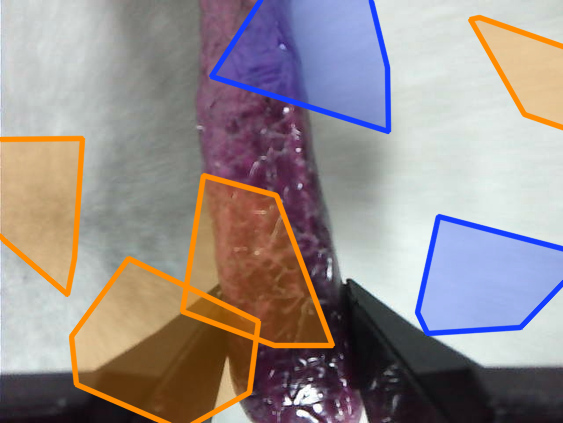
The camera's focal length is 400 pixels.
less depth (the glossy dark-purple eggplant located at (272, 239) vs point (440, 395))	point (440, 395)
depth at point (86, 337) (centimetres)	17
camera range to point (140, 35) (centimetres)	17
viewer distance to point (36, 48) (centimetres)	16
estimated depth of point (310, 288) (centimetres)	11
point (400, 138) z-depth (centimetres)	18
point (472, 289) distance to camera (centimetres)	19
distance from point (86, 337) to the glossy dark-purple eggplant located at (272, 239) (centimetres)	11
